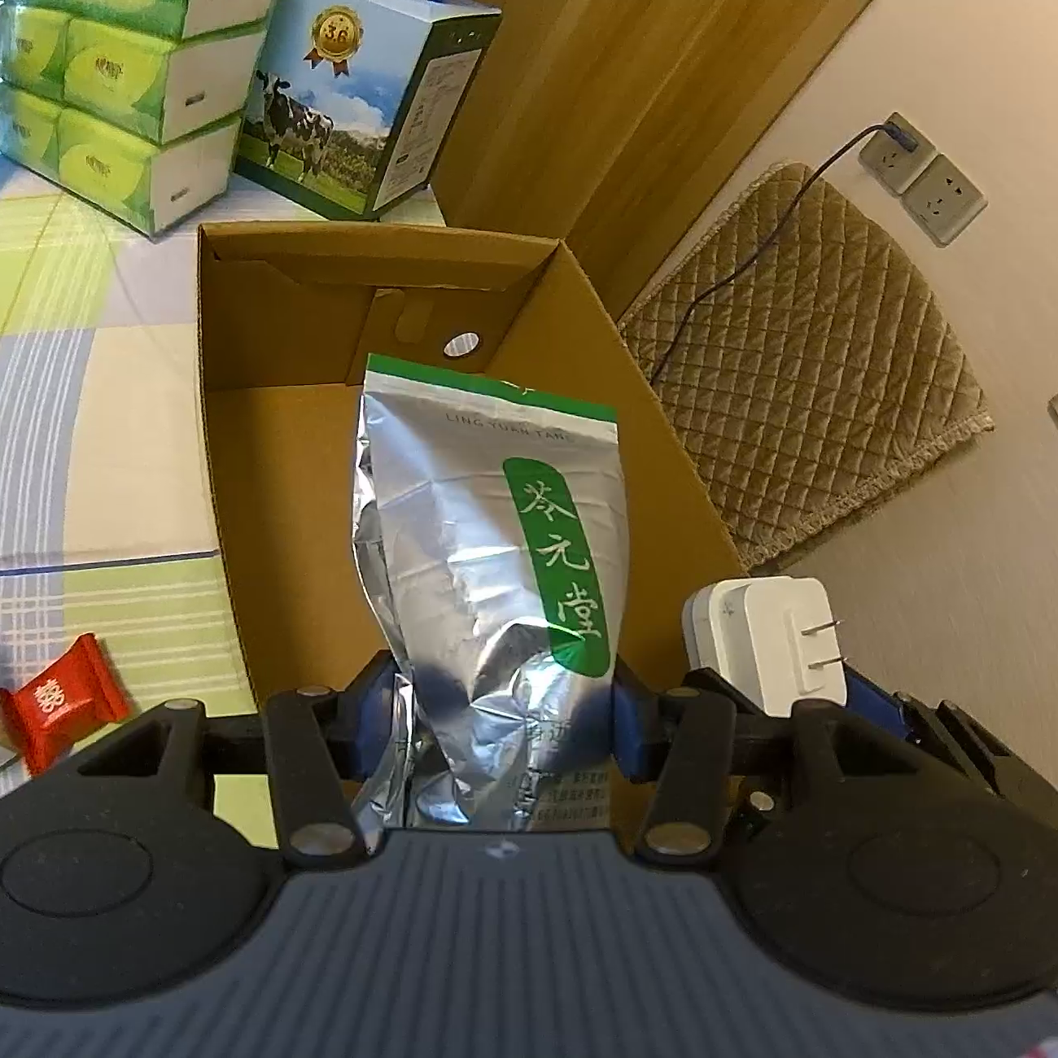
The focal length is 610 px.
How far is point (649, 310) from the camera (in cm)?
81.2
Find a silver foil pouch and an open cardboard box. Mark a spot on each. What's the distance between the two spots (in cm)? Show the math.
Silver foil pouch: pixel (487, 537), depth ≈ 13.3 cm
Open cardboard box: pixel (268, 456), depth ≈ 34.2 cm
Gap in the image plane ≈ 14.1 cm
Depth gap = 34.2 − 13.3 = 20.9 cm
Total distance = √(gap in the image plane² + depth gap²) = √(14.1² + 20.9²) = 25.2 cm
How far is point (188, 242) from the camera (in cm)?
39.4
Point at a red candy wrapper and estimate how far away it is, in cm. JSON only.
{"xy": [64, 705], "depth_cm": 21.6}
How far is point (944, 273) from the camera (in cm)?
51.1
